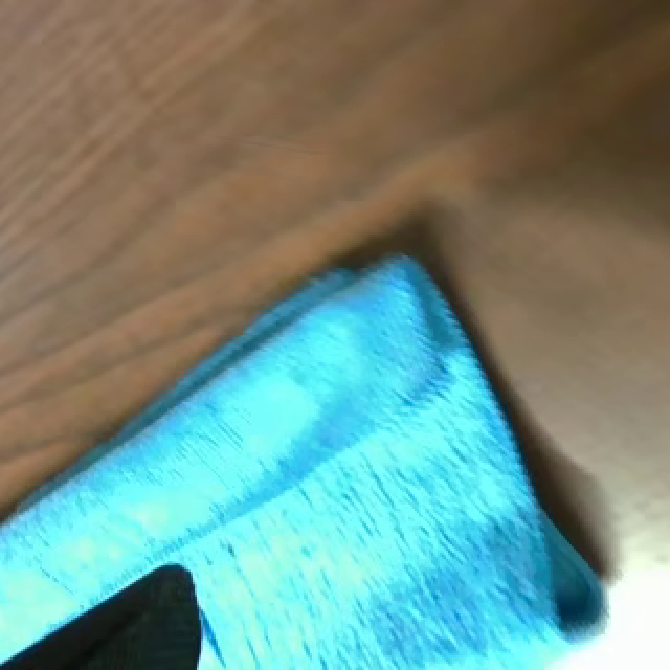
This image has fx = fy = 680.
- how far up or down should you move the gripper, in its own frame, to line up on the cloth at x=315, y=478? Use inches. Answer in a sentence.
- Move the gripper 1.4 inches down.
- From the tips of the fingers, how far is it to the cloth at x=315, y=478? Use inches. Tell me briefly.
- Roughly 4.2 inches.
